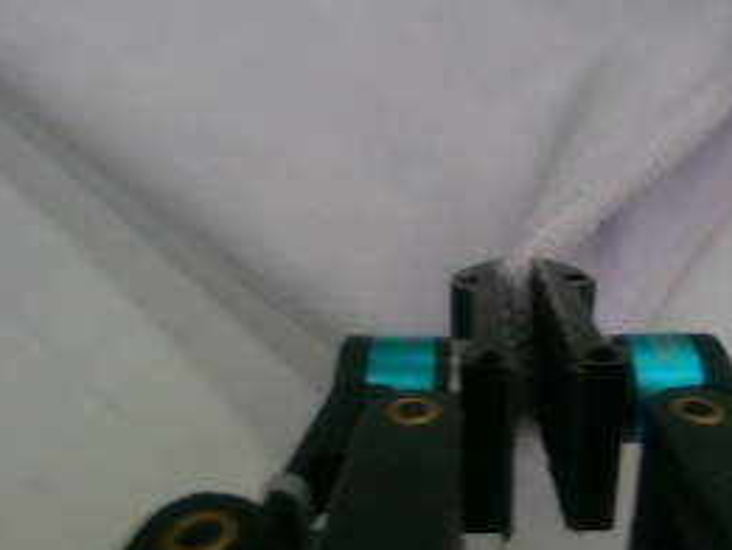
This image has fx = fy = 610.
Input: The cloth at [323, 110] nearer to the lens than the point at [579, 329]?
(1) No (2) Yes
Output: 1
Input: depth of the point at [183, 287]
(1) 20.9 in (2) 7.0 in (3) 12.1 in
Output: 2
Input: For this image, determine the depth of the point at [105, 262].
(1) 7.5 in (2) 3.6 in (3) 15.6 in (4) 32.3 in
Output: 1
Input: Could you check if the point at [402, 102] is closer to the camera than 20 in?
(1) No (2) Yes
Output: 2
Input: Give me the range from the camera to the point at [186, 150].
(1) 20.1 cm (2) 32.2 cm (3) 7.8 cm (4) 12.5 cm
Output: 1
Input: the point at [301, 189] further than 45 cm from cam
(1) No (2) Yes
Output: 1
